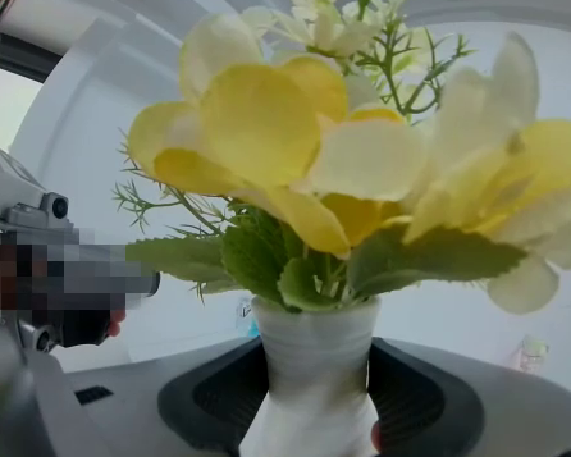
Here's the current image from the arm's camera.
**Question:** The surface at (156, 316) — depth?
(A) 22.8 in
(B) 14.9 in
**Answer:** A

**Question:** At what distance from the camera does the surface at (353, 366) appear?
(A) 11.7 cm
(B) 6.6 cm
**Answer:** B

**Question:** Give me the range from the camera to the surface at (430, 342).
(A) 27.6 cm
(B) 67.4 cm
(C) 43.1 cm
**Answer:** C

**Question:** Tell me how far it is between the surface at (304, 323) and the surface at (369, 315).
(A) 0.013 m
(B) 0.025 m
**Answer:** B

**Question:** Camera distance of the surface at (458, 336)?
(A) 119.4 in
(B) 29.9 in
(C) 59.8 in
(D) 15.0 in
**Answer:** D

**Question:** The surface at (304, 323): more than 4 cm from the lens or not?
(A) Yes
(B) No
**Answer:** A

